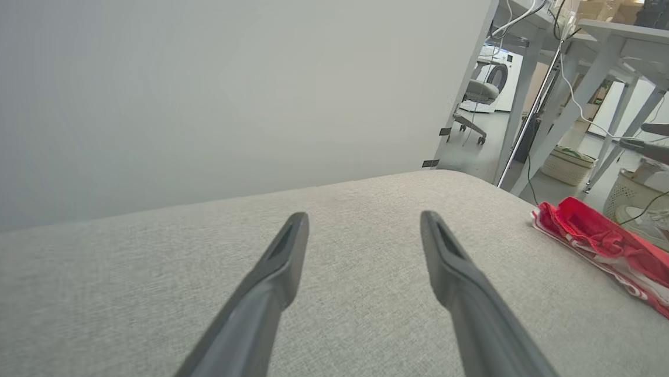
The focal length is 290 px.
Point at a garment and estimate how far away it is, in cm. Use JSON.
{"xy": [617, 251], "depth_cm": 32.6}
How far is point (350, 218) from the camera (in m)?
0.321
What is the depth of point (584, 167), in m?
1.911
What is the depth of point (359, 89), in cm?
56.5
